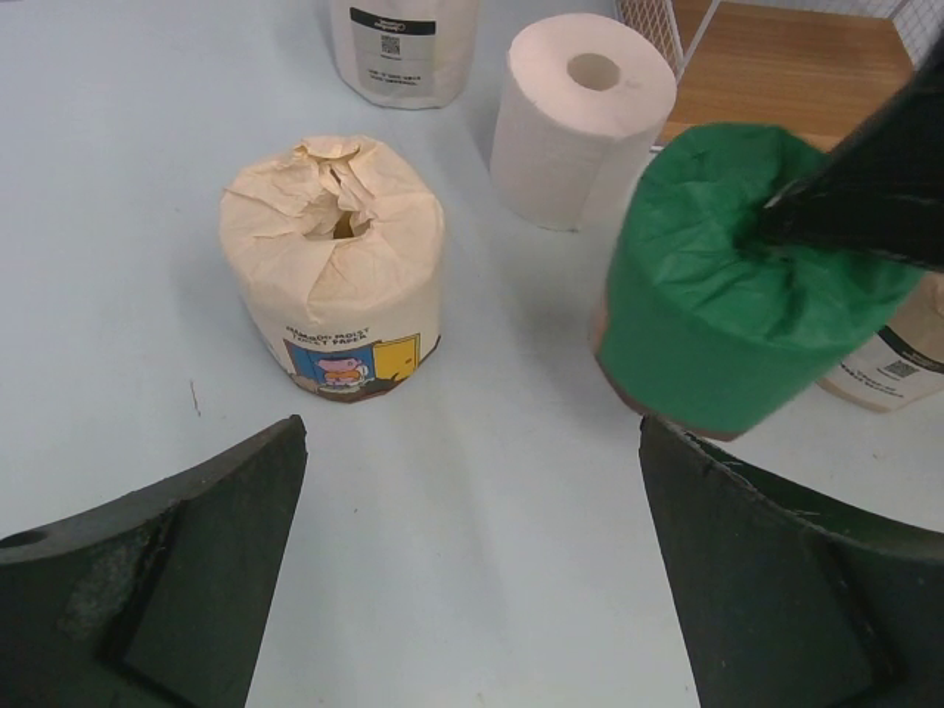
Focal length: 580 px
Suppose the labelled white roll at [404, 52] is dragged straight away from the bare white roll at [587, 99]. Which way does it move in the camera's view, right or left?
left
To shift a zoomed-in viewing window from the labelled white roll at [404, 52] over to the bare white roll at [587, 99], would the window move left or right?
right
